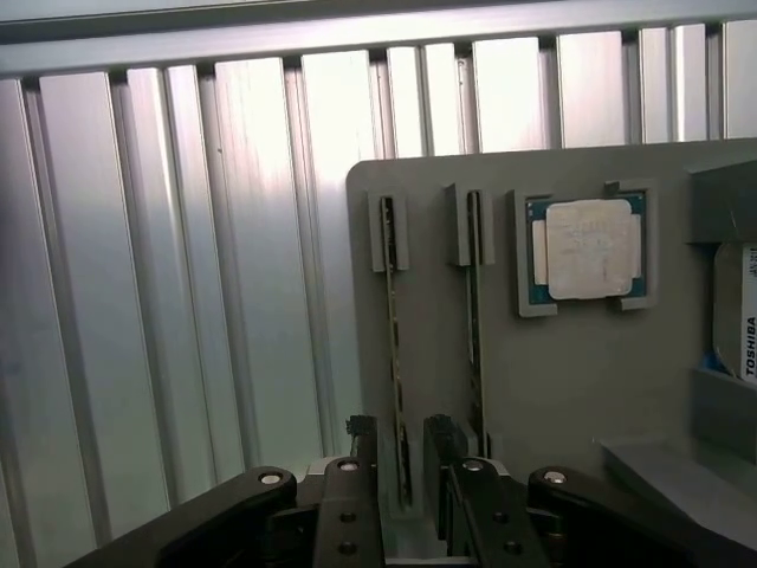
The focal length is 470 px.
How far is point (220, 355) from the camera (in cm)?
22.6
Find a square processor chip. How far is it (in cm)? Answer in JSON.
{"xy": [586, 249], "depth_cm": 20.5}
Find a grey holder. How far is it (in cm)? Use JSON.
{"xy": [591, 389], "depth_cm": 22.4}
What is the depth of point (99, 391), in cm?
22.5
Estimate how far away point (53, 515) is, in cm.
23.1
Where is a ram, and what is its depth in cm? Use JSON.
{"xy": [392, 318], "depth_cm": 20.1}
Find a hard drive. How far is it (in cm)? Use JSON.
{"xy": [741, 318], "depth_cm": 20.0}
